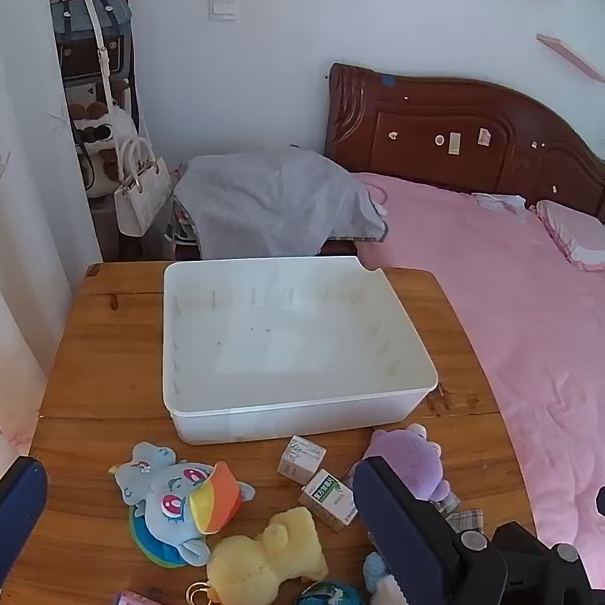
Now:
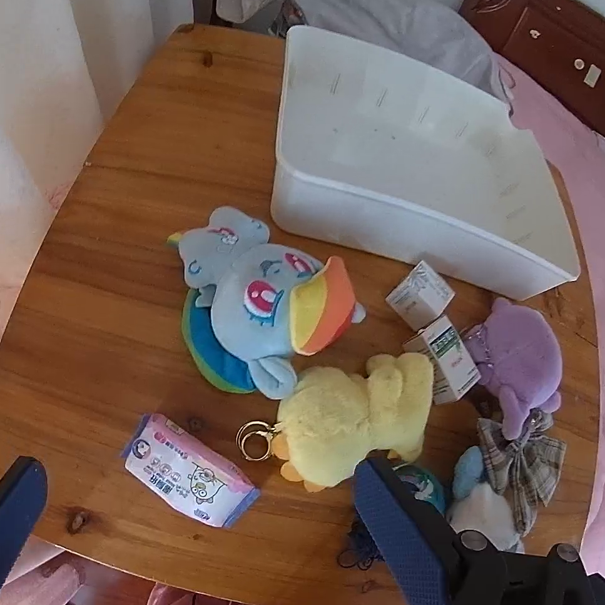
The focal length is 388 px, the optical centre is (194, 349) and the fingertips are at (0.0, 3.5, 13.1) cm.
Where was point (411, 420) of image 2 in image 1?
[305, 554]
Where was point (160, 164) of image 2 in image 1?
[93, 411]
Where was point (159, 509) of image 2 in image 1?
out of view
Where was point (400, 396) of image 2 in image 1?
[288, 541]
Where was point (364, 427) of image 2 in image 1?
[266, 569]
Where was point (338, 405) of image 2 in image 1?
[242, 560]
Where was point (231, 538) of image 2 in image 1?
out of view
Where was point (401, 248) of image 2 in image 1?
[276, 431]
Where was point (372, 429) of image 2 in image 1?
[274, 568]
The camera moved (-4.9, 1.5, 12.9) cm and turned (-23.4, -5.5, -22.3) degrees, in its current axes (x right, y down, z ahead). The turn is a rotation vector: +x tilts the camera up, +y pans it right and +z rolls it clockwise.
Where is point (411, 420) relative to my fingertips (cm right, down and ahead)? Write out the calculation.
Match in image 1: (305, 554)
Lens distortion: too large to triangulate
Estimated depth ≈ 21.4 cm
Right of the camera ≈ 13.7 cm
Down from the camera ≈ 4.5 cm
From the fingertips = (right, down, depth) − fingertips = (13.7, 4.5, 21.4) − (0.0, 3.5, 13.1) = (13.7, 1.0, 8.3) cm
Would closing now pinch that exact spot? no
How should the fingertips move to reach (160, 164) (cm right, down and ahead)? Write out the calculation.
Match in image 1: (93, 411)
Lens distortion: too large to triangulate
Estimated depth ≈ 28.9 cm
Right of the camera ≈ -2.8 cm
Down from the camera ≈ -15.1 cm
From the fingertips = (right, down, depth) − fingertips = (-2.8, -15.1, 28.9) − (0.0, 3.5, 13.1) = (-2.8, -18.6, 15.8) cm
Would closing now pinch that exact spot? no
